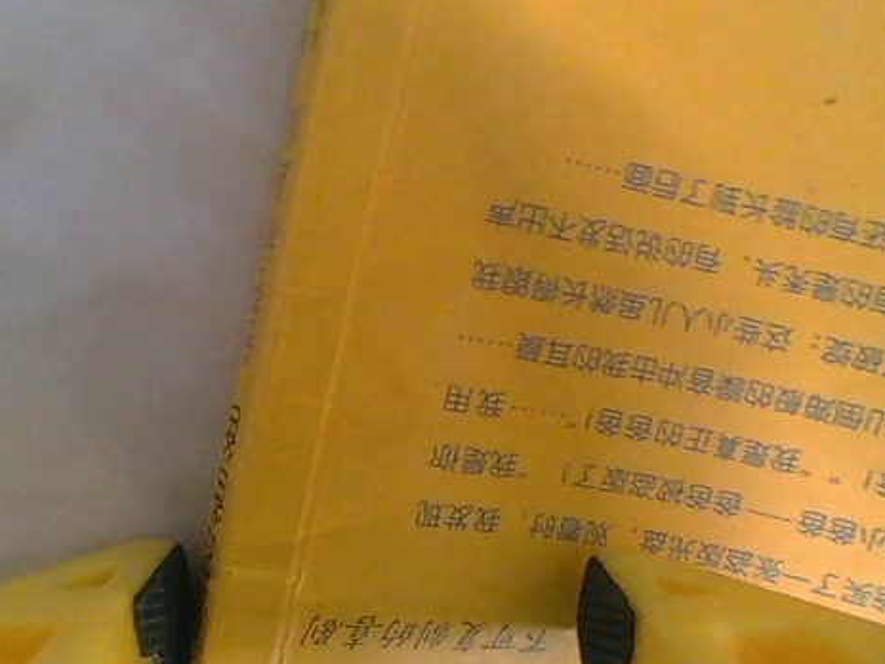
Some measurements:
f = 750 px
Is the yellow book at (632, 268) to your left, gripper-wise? no
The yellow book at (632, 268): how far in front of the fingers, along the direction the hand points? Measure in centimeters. about 0.9 centimeters
